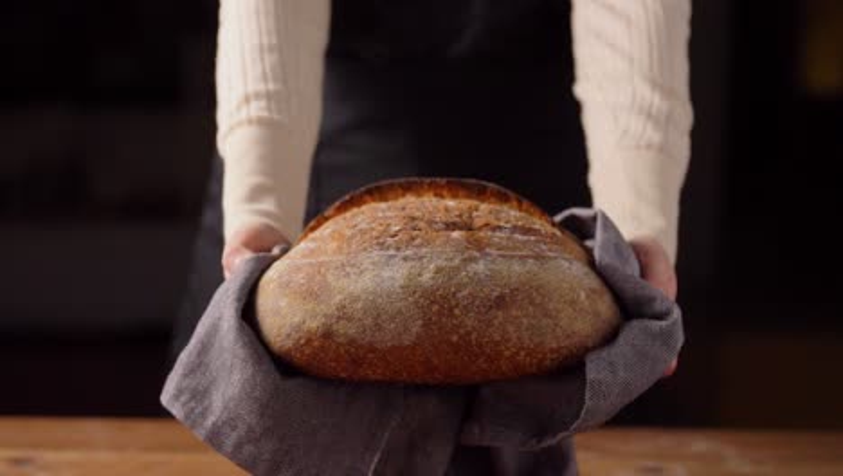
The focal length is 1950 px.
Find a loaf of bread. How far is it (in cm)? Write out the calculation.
Pixel: (433, 287)
Opposite edges: (256, 291), (606, 287)
Span in pixels = √((606 − 256)² + (291 − 287)²) = 350 px
Real span ≈ 24.0 cm
Depth = focal length × real span ÷ span in pixels = 1950 × 24.0 ÷ 350 = 133.7 cm
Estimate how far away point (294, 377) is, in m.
1.363
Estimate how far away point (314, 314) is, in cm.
133.2
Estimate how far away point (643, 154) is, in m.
1.662
